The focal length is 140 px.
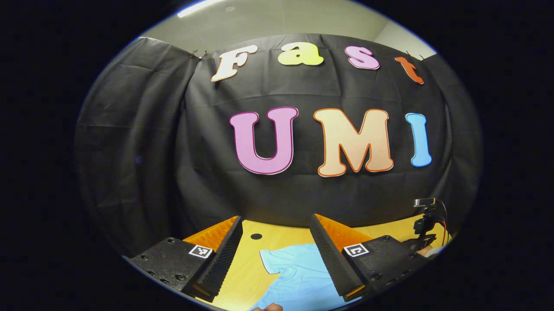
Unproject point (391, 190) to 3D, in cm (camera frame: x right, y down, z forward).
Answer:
(47.6, 15.7, 41.0)

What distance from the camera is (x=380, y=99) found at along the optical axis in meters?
0.412

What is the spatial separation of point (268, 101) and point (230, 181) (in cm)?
43.8

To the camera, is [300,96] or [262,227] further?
[262,227]

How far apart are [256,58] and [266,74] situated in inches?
7.53

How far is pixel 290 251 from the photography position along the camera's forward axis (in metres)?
0.402

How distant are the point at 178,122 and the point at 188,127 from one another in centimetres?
11.0

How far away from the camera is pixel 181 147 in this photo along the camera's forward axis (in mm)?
644

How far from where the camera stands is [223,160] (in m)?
0.598

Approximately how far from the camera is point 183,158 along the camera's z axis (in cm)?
64.9

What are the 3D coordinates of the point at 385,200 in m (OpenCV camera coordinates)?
(0.461, 0.206, 0.424)

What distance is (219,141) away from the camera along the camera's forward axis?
1.944 ft

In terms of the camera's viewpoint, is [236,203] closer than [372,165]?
No

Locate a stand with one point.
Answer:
(426, 216)

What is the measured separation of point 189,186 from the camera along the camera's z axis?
65.2 cm

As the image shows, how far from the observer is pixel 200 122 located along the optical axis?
2.015 ft

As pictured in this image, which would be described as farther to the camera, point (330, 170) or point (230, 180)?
point (230, 180)

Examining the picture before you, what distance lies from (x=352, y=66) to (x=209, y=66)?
0.875 metres
